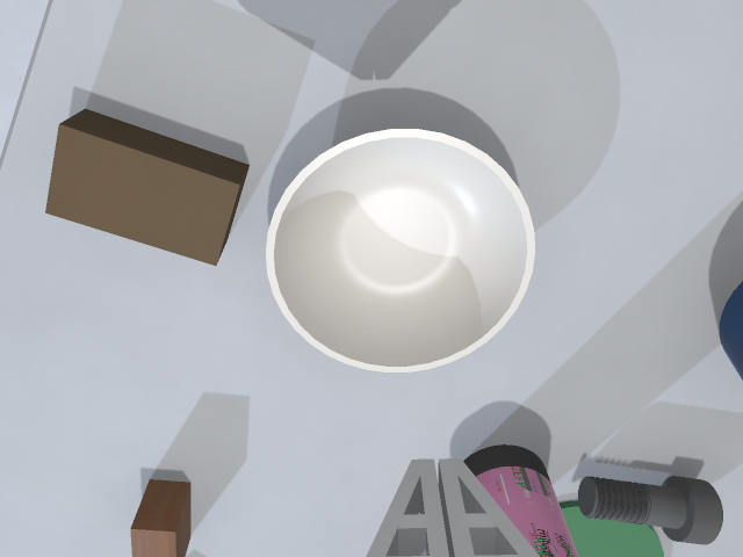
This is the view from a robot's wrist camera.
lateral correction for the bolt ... Right
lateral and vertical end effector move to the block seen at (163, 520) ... Left by 111 mm and down by 142 mm
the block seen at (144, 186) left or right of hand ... Left
